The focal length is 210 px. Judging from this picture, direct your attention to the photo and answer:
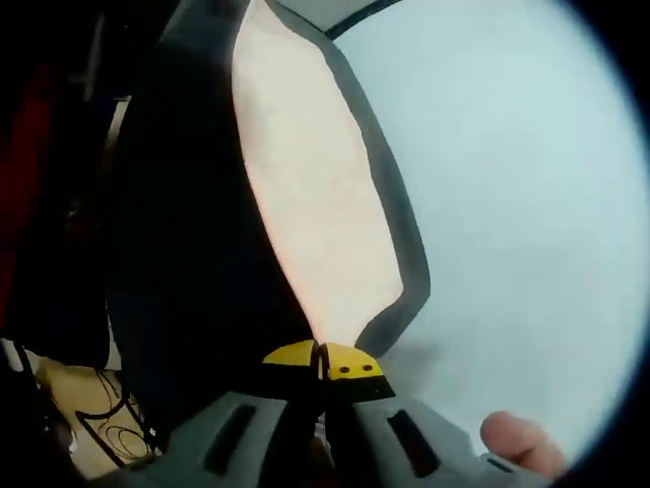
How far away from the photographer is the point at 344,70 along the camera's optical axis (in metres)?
0.606

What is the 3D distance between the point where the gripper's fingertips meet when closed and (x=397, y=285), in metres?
0.273

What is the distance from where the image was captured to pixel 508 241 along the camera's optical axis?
45.1 centimetres

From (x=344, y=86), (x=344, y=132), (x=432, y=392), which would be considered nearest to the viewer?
(x=344, y=132)

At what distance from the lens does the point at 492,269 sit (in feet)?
1.606

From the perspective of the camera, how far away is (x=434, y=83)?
520 mm

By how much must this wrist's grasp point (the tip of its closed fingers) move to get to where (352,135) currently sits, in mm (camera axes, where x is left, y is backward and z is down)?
(-44, -256, -268)

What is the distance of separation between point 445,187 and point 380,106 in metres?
0.393

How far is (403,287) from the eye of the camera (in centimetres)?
42.4

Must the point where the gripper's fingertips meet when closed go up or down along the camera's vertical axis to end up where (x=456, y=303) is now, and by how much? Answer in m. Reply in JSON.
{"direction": "down", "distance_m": 0.133}

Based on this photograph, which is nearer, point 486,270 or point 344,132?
point 344,132

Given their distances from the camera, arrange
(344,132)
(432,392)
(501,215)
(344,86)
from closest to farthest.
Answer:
(344,132)
(501,215)
(344,86)
(432,392)

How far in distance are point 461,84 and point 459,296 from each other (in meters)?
0.704

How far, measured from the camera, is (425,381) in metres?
0.628

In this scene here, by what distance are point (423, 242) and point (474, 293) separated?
238mm

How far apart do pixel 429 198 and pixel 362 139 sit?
12.93 inches

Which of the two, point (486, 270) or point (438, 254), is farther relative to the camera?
point (438, 254)

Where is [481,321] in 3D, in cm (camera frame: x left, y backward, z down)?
(-49.0, -50.6, 24.3)

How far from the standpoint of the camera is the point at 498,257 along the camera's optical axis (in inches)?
18.72

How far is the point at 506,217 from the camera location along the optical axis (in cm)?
45.0

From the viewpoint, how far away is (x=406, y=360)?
68.4 centimetres

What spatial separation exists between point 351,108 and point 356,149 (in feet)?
0.732

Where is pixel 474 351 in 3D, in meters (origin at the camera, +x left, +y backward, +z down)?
(-0.493, -0.513, 0.353)

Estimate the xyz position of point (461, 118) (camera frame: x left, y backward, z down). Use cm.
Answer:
(-43.4, -49.3, -39.7)

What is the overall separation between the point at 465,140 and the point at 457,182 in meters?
0.141

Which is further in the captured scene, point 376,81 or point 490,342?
point 376,81

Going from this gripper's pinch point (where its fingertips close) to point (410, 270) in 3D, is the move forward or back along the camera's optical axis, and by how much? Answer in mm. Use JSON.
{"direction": "forward", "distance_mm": 353}
